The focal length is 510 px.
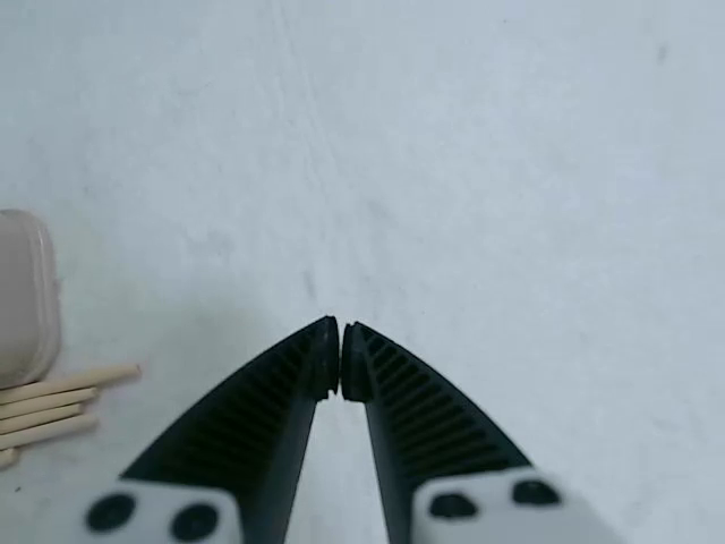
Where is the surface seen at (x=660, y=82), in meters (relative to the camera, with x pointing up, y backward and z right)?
(0.074, -0.209, 0.124)

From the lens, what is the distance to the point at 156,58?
226 millimetres

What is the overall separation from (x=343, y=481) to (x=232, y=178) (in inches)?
5.06

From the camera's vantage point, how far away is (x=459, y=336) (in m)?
0.20

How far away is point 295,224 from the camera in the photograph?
0.21 meters

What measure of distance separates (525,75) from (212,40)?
0.14m

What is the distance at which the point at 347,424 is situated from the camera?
19.8cm

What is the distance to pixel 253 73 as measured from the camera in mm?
222

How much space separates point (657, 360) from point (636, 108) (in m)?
0.10

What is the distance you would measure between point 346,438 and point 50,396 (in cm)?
11.7

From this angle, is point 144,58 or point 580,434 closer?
point 580,434

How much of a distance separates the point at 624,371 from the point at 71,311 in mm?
219

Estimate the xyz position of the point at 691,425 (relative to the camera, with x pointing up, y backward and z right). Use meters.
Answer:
(-0.060, -0.190, 0.124)

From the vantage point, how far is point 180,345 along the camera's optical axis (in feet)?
0.68

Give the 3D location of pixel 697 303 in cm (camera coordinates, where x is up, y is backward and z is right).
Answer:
(-1.5, -19.6, 13.0)

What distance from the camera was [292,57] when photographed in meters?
0.22

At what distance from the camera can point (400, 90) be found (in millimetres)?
217

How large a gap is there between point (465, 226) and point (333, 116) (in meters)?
0.07

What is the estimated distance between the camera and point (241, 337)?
0.20 m
